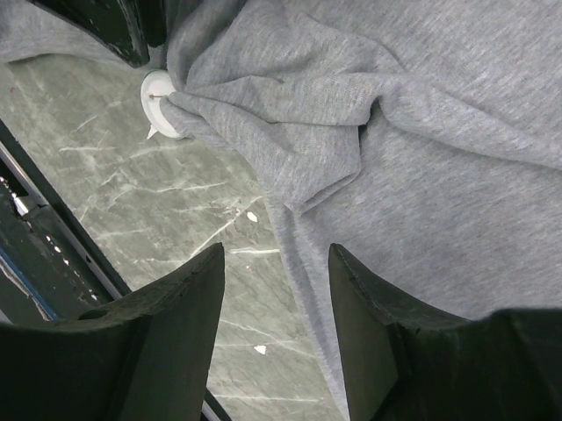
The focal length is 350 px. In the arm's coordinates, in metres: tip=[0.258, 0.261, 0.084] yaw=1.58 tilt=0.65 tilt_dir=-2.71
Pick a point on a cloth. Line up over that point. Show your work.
Cloth: pixel (400, 158)
Going straight down, the gripper lands at: (312, 209)
Error right in the picture ≈ 0.048 m
Error up in the picture ≈ 0.033 m
Picture right, in the arm's axes = (cos(yaw), sin(yaw)) = (cos(1.58), sin(1.58)) = (-0.009, 1.000)
Picture up, in the arm's axes = (-sin(yaw), cos(yaw)) = (-1.000, -0.009)
Move = error right * picture right + error up * picture up = 0.048 * (-0.009, 1.000) + 0.033 * (-1.000, -0.009) = (-0.033, 0.048) m
Goal = tip + move = (0.258, 0.261) + (-0.033, 0.048) = (0.225, 0.309) m
Distance to move = sqrt((-0.033)^2 + 0.048^2) = 0.058 m
Lined up to begin with (within 0.02 m)? 0.058 >= 0.02, so no
